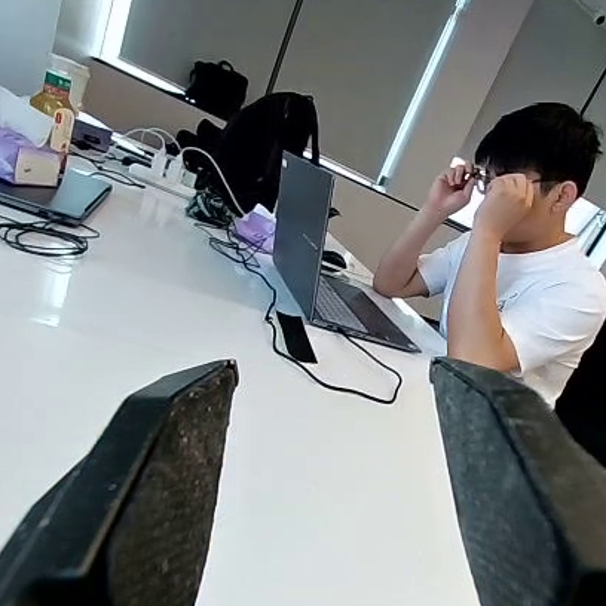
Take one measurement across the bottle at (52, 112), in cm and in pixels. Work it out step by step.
Actual size ≈ 13.4 cm
Opposite edges: (47, 72), (58, 151)
Apparent size = √((58 − 47)² + (151 − 72)²) = 80 px
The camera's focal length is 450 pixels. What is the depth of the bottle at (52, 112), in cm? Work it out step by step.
Distance = focal length × actual size / apparent size = 450 × 13.4 / 80 = 75.4 cm
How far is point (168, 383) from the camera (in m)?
0.081
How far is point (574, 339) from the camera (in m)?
0.820
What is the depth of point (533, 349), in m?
0.812
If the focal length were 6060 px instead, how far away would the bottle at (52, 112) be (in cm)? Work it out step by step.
Distance = focal length × actual size / apparent size = 6060 × 13.4 / 80 = 1015.0 cm
